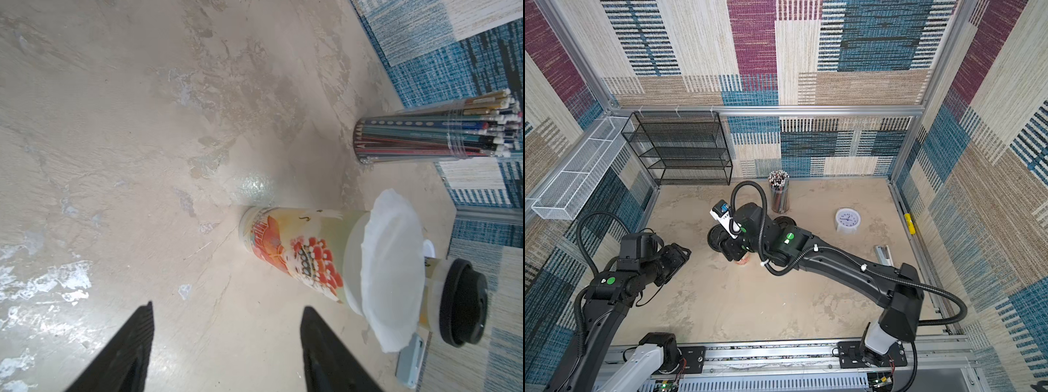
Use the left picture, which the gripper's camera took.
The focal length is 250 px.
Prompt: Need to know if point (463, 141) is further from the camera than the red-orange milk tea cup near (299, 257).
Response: Yes

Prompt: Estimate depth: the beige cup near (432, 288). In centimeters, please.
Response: About 29.8 centimeters

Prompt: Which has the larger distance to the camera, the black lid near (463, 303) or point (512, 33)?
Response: Point (512, 33)

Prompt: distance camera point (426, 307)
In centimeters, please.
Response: About 30.1 centimeters

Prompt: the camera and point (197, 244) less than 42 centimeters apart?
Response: Yes

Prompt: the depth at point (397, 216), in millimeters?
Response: About 205 millimeters

